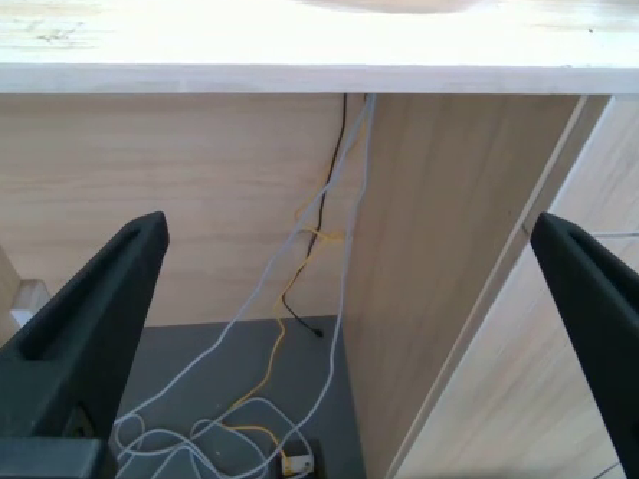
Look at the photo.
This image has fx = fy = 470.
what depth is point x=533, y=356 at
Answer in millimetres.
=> 533 millimetres
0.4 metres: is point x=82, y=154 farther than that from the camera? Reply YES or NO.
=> YES
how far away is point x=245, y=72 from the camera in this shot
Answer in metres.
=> 0.266 metres
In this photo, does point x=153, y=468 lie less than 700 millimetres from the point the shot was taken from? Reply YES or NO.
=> NO
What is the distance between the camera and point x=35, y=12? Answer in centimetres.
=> 27.0 centimetres
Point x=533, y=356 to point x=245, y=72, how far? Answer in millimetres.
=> 450 millimetres
